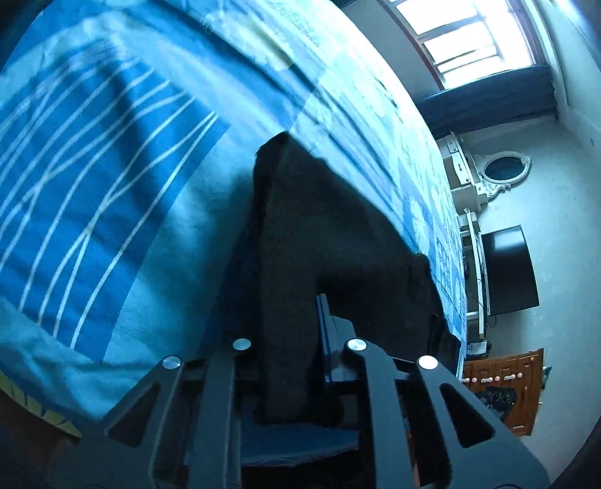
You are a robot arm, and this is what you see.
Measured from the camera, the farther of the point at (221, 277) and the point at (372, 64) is the point at (372, 64).
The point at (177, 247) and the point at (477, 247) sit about 2.380 m from each other.
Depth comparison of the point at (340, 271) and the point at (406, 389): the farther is the point at (340, 271).
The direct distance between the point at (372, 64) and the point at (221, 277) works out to 0.879 m.
